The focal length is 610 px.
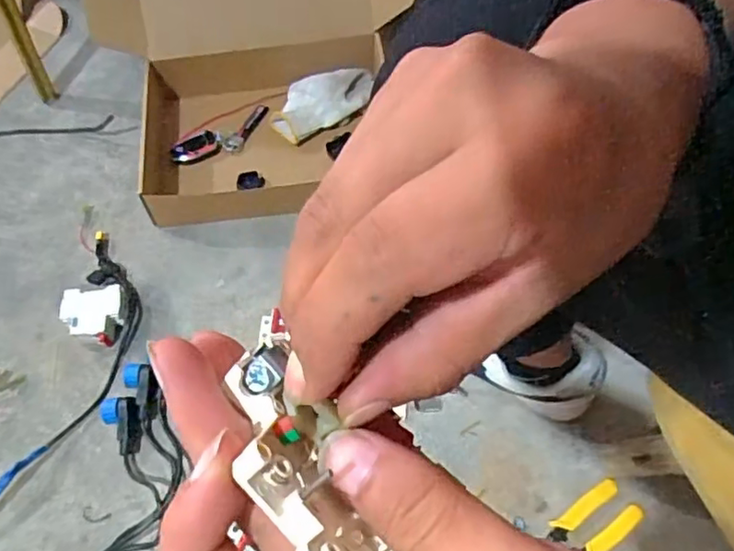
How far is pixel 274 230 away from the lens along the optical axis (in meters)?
0.880

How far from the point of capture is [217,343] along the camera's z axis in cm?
17.3

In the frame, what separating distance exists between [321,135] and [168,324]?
1.242 ft

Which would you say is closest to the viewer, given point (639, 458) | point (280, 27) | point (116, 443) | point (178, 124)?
point (639, 458)

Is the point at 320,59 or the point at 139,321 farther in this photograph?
the point at 320,59

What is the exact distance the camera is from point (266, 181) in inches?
36.42

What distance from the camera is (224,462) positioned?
13.7 cm

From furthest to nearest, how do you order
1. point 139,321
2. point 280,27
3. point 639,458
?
point 280,27 > point 139,321 > point 639,458

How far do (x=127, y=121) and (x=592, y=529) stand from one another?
0.872 metres

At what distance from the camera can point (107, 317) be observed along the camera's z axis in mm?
779

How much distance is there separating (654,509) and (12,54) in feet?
3.653

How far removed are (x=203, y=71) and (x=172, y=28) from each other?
486mm

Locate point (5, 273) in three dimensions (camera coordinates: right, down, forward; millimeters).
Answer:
(-511, -3, 827)

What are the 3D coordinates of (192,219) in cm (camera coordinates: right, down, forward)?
(-25.1, -8.0, 86.3)

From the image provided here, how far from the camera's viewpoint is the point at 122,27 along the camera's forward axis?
1328 millimetres

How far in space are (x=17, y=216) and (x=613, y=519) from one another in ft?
2.909

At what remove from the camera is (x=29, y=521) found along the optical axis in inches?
26.33

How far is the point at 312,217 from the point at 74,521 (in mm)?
686

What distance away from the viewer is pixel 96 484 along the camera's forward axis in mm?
699

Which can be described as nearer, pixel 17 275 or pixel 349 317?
pixel 349 317

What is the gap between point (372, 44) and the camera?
1.000 metres

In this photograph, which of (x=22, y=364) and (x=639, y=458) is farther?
(x=22, y=364)

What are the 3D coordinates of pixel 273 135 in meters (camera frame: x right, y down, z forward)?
(-0.148, -0.219, 0.951)
